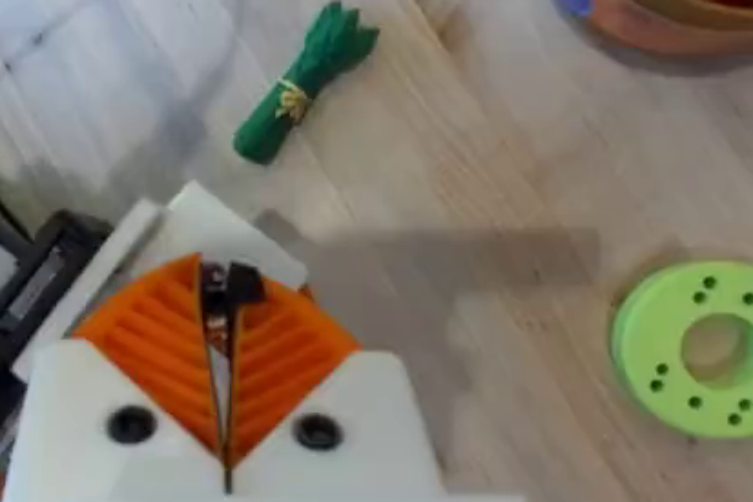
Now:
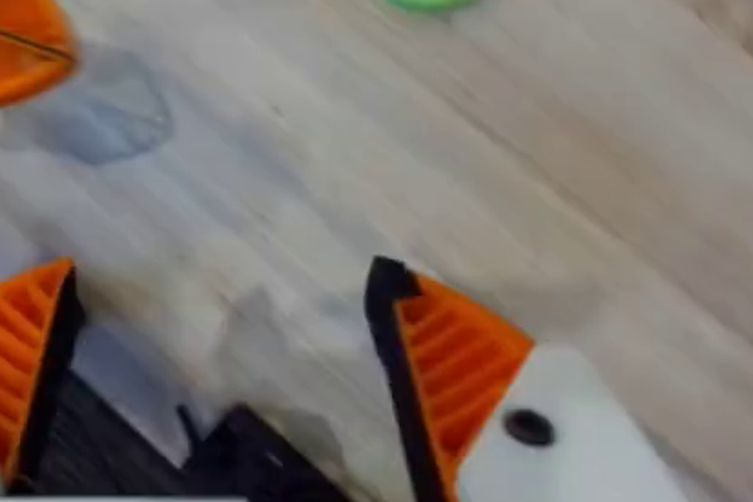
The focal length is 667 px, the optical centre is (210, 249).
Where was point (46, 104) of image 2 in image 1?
hidden
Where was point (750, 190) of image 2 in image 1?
out of view
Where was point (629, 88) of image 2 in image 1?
out of view
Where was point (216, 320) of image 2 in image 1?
out of view
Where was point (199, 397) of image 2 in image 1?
out of view
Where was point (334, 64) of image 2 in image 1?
[533, 441]
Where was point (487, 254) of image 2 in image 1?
out of view
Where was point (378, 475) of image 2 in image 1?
out of view
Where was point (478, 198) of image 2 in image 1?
out of view
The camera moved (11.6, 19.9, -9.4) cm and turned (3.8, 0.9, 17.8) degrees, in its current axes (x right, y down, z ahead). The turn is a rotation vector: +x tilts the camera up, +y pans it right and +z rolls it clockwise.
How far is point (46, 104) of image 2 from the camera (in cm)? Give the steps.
Match in image 1: hidden, so can't triangulate
Depth ≈ 50.0 cm
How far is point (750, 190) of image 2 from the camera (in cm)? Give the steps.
Match in image 1: out of view, so can't triangulate
Depth ≈ 41.4 cm
